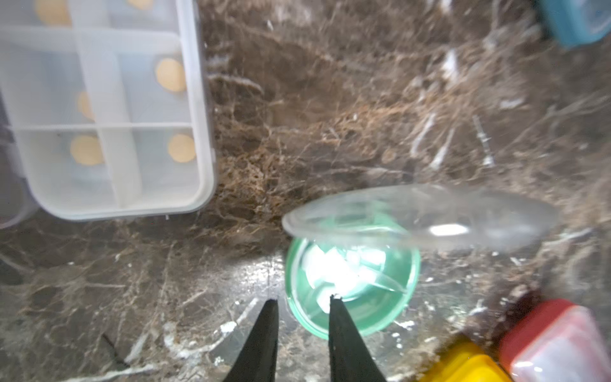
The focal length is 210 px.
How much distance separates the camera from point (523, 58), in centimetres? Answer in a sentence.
The estimated depth of point (523, 58) from the camera is 12.0 centimetres.
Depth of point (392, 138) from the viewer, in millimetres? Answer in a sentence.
The distance between the lens and point (392, 138) is 117 millimetres.
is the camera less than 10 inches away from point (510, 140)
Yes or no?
yes
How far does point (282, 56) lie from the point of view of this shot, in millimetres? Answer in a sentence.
Point (282, 56) lies at roughly 99 millimetres from the camera.
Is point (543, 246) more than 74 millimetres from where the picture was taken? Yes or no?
yes
